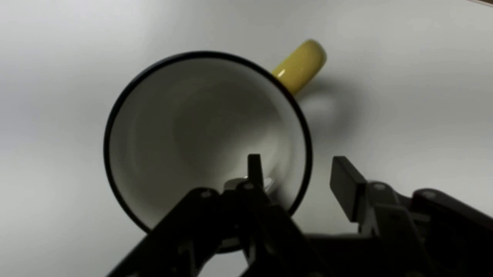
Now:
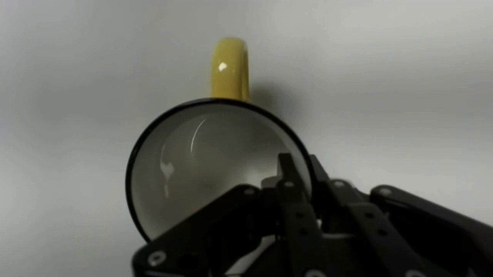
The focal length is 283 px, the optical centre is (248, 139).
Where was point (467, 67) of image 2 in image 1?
out of view
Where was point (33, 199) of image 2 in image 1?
out of view
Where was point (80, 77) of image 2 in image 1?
out of view
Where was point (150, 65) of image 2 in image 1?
out of view
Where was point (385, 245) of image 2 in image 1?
on the gripper
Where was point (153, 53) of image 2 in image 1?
out of view
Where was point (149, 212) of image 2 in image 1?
moved
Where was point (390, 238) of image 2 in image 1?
on the gripper
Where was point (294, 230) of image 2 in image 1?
on the gripper
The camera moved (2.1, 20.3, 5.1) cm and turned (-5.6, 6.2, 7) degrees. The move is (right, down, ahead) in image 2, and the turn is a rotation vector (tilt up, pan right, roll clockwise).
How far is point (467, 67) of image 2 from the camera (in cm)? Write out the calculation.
Match in image 1: out of view, so can't triangulate
Depth ≈ 24.7 cm
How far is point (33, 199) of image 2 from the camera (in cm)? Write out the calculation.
Match in image 1: out of view, so can't triangulate
Depth ≈ 23.5 cm
